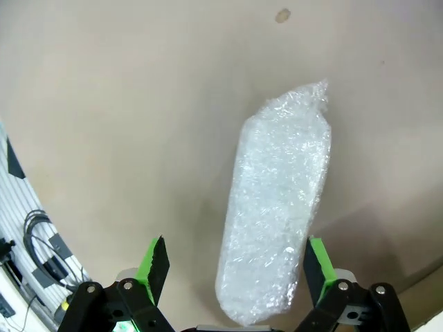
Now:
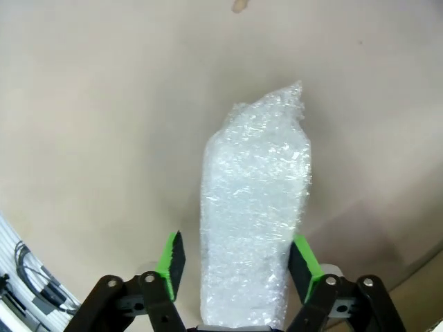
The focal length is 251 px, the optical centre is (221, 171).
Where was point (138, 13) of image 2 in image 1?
[193, 8]
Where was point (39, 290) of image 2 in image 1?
[42, 262]
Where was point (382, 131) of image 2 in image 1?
[395, 141]
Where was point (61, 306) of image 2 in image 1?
[61, 280]
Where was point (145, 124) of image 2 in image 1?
[185, 105]
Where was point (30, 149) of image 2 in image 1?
[69, 115]
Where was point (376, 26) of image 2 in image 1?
[399, 47]
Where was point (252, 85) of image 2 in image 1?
[285, 84]
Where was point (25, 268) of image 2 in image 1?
[33, 237]
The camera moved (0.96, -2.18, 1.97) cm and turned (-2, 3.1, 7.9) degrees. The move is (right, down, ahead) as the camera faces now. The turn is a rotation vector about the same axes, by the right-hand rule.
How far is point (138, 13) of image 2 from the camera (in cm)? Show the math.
In image 1: (193, 8)
Lens distortion: too large to triangulate
Depth by eye ≈ 16.1 cm
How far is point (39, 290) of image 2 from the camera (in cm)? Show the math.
In image 1: (42, 262)
Lens distortion: too large to triangulate
Depth by eye ≈ 45.9 cm
